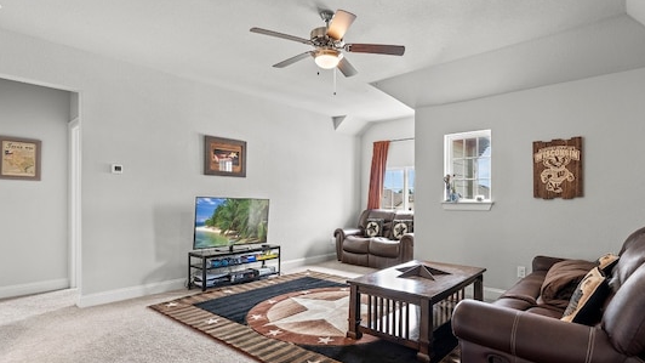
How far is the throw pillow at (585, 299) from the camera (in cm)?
197.8
